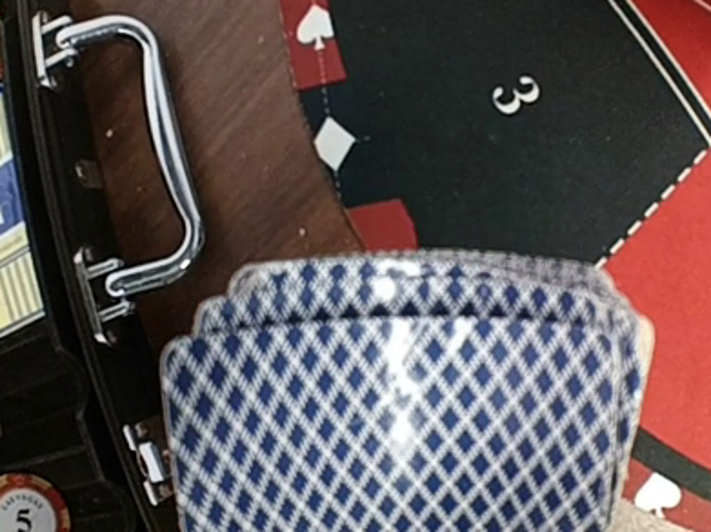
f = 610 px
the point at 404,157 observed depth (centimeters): 18.6
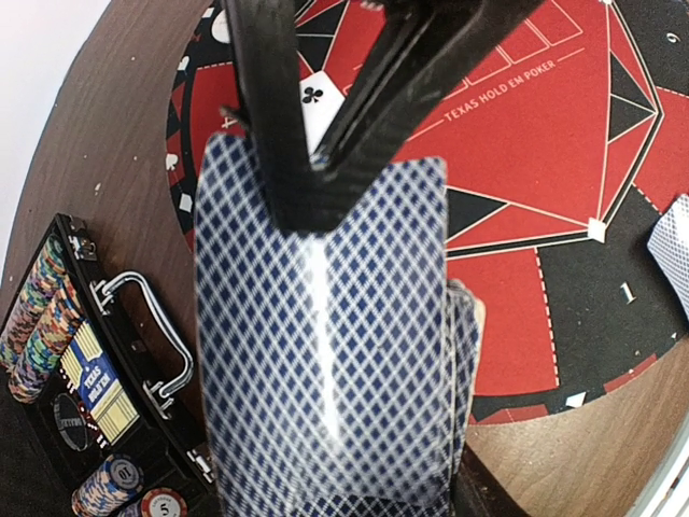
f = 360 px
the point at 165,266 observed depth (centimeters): 25.5
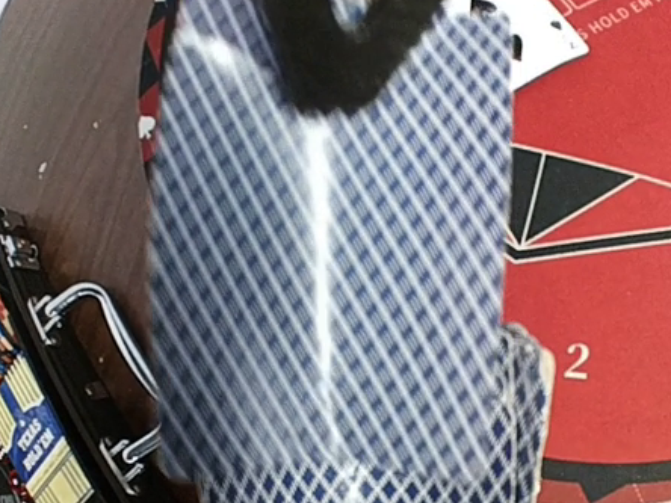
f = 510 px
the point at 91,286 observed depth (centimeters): 26.0
